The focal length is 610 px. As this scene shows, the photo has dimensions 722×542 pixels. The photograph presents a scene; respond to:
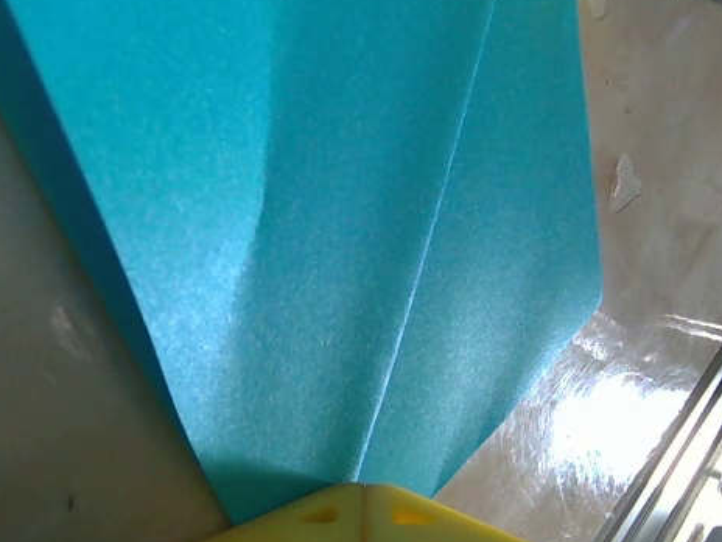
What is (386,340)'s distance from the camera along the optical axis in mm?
92

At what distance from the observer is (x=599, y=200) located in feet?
0.44

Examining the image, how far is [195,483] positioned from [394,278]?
39 millimetres

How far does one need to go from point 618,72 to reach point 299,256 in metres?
0.09

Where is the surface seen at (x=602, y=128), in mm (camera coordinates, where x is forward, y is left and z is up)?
(130, -51, 30)

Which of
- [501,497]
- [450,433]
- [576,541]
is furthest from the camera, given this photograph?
[576,541]

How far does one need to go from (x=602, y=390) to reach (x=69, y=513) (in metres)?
0.14

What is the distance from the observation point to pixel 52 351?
58mm

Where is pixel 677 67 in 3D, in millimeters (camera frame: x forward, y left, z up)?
(152, -78, 50)

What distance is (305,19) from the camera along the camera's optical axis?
0.232 ft

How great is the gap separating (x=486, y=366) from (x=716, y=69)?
0.12m

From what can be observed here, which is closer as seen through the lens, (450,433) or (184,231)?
(184,231)

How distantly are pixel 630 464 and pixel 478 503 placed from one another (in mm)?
89

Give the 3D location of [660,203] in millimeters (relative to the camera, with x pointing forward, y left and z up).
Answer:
(161, -79, 18)

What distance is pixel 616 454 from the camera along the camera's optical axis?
0.18m

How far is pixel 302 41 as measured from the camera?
7.1cm

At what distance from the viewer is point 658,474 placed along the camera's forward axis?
0.21 meters

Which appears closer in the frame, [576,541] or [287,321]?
[287,321]

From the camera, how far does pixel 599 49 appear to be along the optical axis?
0.12 meters

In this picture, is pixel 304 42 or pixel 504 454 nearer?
pixel 304 42

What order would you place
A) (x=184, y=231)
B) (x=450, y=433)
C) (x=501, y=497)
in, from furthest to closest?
(x=501, y=497) > (x=450, y=433) > (x=184, y=231)

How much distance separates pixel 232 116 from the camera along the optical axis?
67 mm

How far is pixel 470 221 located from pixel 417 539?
2.01 inches
